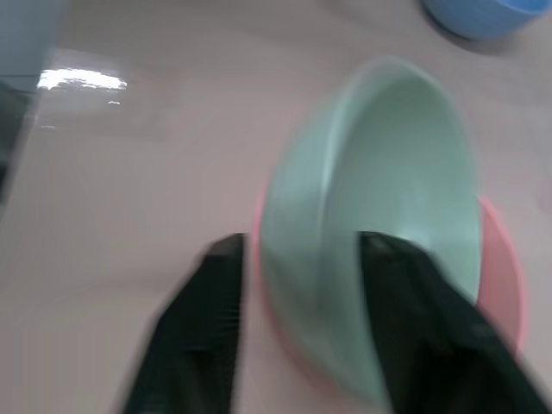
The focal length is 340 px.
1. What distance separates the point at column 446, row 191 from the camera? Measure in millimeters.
181
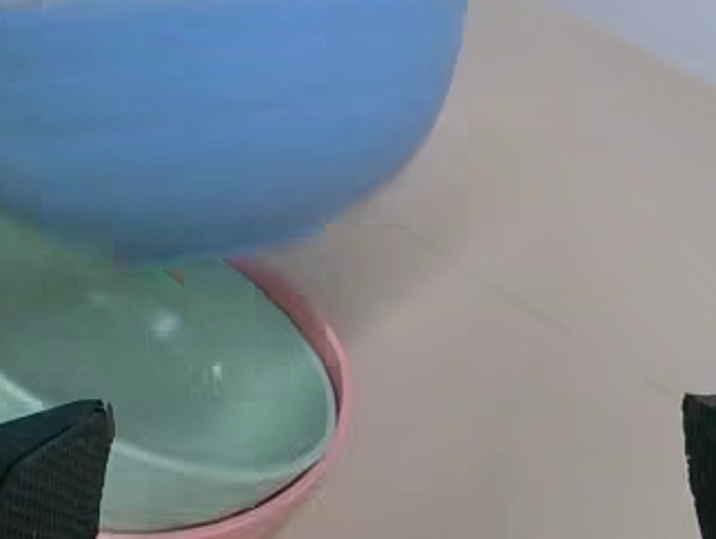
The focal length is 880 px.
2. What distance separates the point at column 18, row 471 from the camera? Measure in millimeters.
73
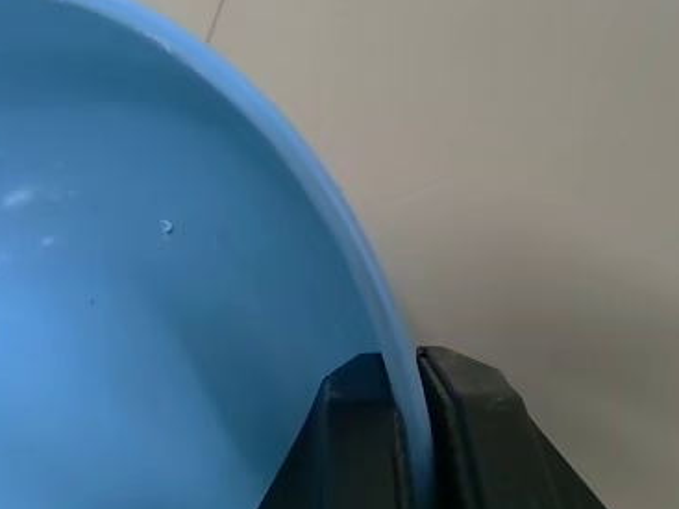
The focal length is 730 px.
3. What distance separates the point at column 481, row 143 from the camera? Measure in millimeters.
155
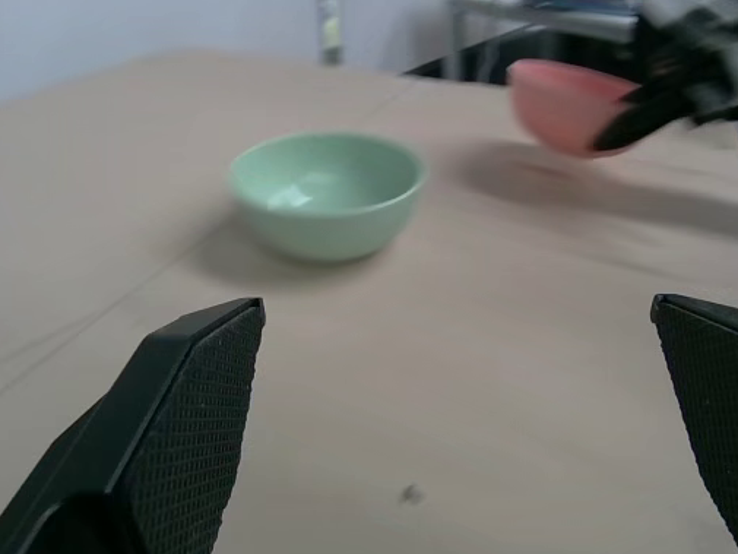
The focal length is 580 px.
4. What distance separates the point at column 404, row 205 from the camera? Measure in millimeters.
364
